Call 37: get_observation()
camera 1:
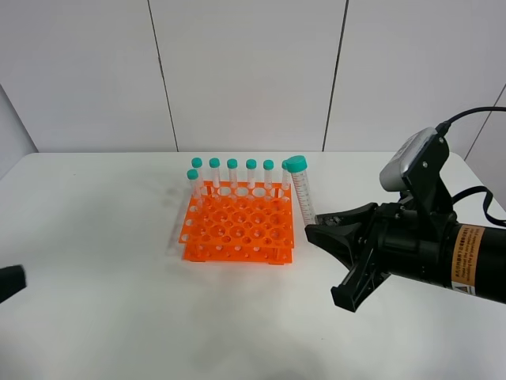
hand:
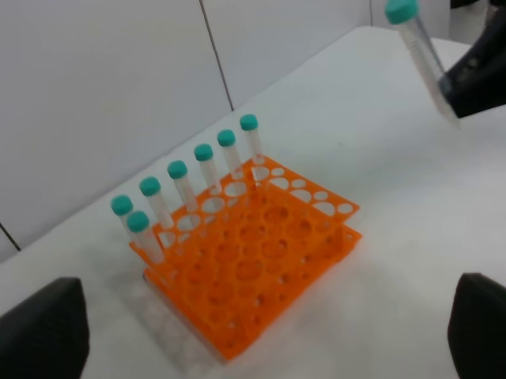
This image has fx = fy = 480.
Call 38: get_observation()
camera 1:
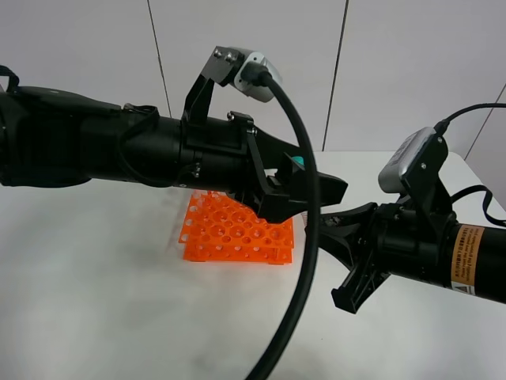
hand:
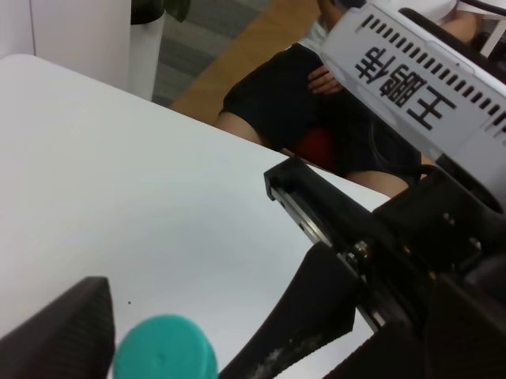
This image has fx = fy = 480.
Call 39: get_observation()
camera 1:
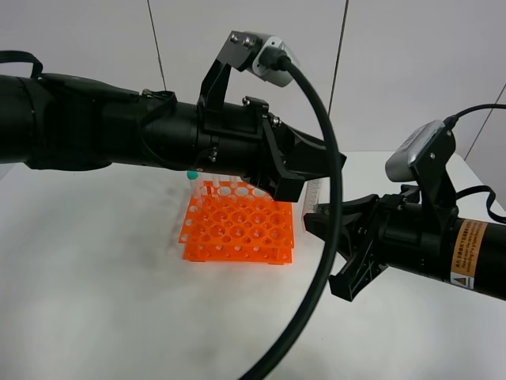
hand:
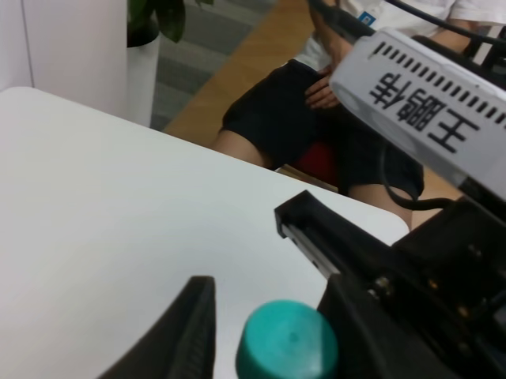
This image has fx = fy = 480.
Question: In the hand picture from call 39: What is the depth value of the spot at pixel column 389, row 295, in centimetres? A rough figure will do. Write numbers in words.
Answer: Seventeen centimetres

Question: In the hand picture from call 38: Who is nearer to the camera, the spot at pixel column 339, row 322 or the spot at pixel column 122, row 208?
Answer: The spot at pixel column 339, row 322

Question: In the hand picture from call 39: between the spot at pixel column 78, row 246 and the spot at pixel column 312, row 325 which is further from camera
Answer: The spot at pixel column 78, row 246

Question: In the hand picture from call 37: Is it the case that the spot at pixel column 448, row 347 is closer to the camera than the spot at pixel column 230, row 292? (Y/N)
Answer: Y

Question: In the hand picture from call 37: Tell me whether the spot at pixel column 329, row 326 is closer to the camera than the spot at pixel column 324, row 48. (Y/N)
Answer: Y

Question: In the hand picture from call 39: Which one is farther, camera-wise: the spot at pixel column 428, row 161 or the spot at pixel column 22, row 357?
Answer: The spot at pixel column 22, row 357

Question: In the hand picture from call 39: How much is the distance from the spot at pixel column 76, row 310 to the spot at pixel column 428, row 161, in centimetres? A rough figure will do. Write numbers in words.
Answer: Thirty-three centimetres

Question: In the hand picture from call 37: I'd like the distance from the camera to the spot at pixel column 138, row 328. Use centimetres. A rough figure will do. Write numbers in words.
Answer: Forty-three centimetres

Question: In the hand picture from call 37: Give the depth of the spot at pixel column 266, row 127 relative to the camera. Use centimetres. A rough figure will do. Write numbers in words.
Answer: Sixty-seven centimetres

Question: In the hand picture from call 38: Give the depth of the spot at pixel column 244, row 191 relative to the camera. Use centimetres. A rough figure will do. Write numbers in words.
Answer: Fifty centimetres

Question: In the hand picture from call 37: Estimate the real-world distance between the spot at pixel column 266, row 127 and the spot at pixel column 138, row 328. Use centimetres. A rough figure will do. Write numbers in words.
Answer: Thirty-four centimetres

